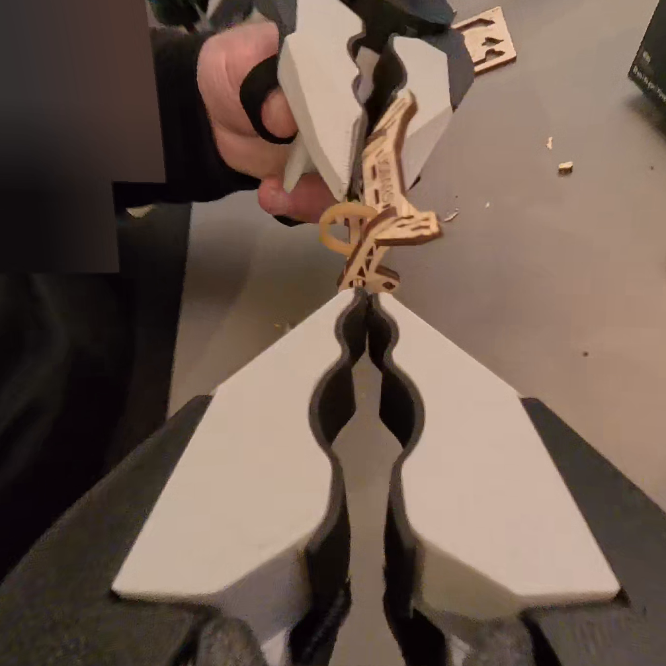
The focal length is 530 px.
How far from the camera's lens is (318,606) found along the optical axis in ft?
0.689

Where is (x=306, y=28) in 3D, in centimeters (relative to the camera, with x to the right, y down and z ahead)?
(-0.8, -10.3, 18.4)

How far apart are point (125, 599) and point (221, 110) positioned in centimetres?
25.1

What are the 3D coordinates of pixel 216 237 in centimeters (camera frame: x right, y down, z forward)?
(-8.8, -7.3, 42.1)

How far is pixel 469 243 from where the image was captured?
0.299 meters

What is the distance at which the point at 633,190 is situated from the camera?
26.9 cm

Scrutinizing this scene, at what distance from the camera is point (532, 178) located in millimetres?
307

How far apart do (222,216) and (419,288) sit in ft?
0.682

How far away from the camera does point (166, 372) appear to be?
350 millimetres

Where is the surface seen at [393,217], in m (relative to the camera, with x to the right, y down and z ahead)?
(0.016, -0.030, 0.138)

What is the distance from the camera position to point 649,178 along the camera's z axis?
0.886ft

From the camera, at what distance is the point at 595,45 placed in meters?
0.359

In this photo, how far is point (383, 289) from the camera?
6.01 inches

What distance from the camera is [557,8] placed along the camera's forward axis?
0.410 meters
